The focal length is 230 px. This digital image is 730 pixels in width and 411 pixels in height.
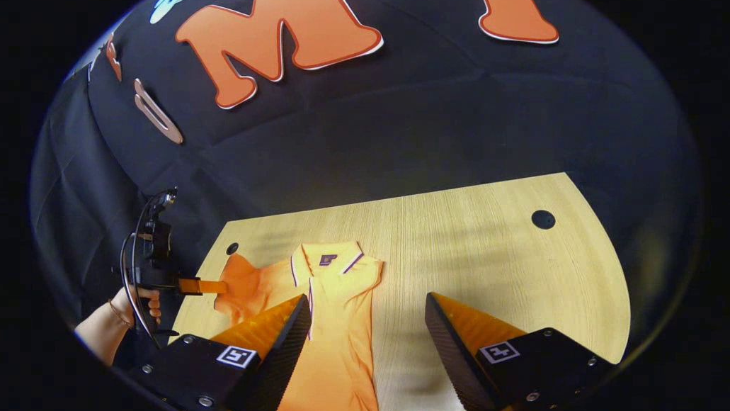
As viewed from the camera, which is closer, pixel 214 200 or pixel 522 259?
pixel 522 259

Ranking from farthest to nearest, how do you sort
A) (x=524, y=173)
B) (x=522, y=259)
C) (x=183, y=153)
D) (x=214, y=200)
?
(x=214, y=200), (x=183, y=153), (x=524, y=173), (x=522, y=259)

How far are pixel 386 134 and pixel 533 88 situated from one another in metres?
0.310

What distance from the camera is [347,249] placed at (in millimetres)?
470

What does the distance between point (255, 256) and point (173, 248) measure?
63.2 cm

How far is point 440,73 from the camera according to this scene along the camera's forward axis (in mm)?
292

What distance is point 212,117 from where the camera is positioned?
399 mm

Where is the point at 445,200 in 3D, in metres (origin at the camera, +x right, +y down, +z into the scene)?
(0.185, -0.014, 0.497)

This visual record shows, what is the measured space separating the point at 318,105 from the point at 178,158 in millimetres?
523

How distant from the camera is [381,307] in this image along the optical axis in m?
0.347

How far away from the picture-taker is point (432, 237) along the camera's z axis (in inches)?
17.04

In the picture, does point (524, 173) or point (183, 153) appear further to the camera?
point (183, 153)

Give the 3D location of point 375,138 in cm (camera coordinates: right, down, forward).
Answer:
(2.1, -14.7, 42.3)

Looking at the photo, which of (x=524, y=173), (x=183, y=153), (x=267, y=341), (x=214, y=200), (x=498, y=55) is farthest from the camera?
(x=214, y=200)

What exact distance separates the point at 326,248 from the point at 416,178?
268 millimetres

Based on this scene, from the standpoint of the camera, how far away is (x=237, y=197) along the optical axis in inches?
24.91

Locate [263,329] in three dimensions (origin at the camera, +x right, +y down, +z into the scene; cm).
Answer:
(-5.3, 7.4, 9.4)

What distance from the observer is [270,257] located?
532 mm

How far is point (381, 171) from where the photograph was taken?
0.495m

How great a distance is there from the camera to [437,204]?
0.494 meters

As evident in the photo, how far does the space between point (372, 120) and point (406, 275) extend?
0.322 metres

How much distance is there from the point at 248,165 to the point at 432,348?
0.593m
